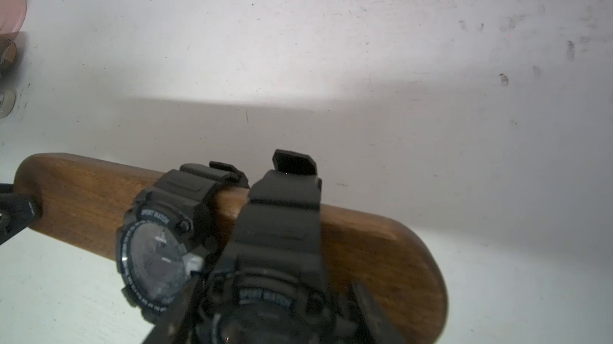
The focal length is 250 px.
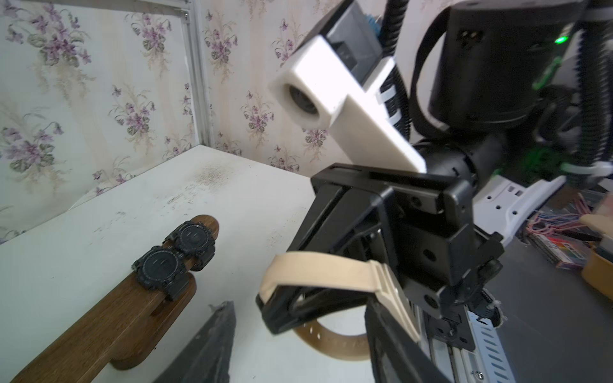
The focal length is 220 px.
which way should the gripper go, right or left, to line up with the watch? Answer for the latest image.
left
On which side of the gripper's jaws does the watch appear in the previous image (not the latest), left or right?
left
